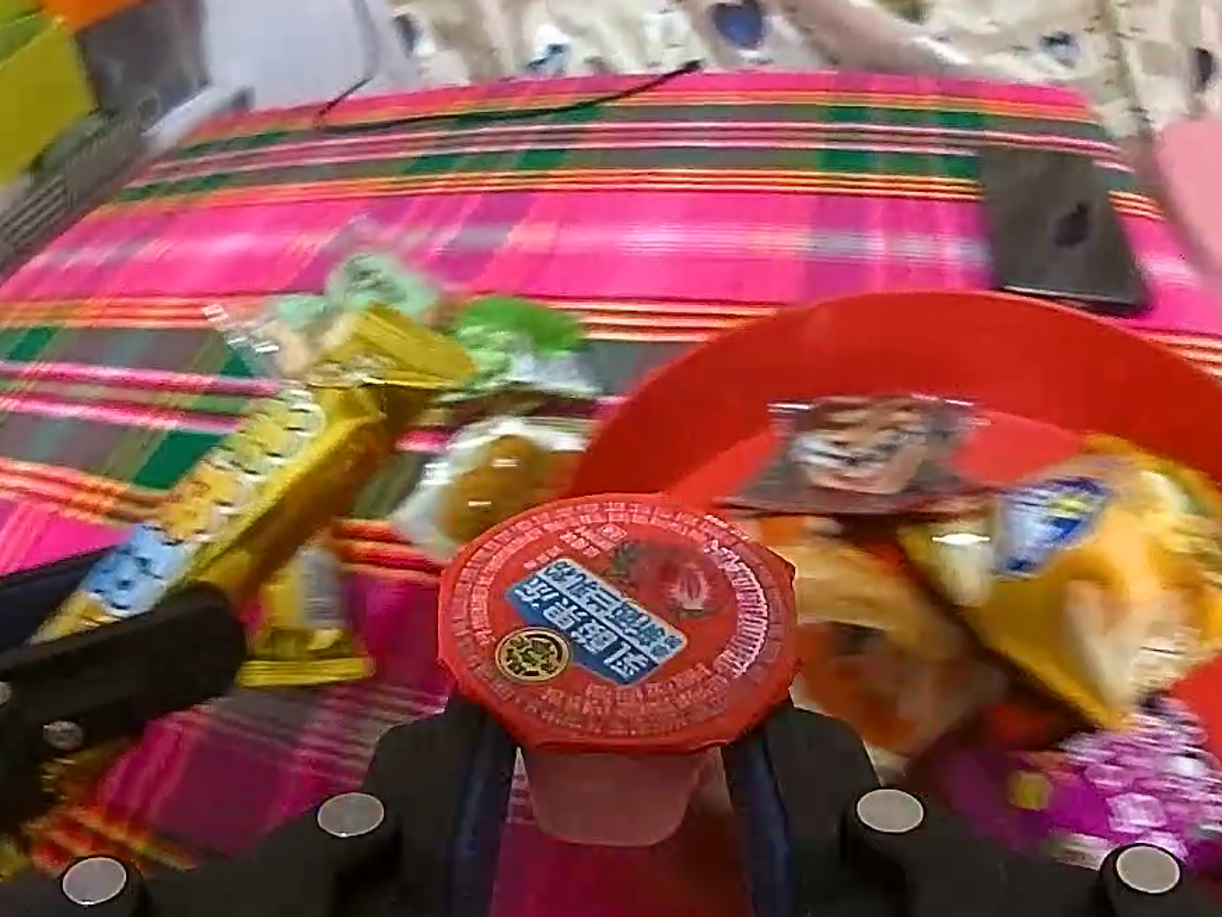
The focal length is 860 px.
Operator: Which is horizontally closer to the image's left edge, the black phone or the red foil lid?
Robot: the red foil lid
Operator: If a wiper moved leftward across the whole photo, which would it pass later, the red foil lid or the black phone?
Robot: the red foil lid
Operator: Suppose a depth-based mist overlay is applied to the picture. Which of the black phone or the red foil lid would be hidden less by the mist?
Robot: the red foil lid
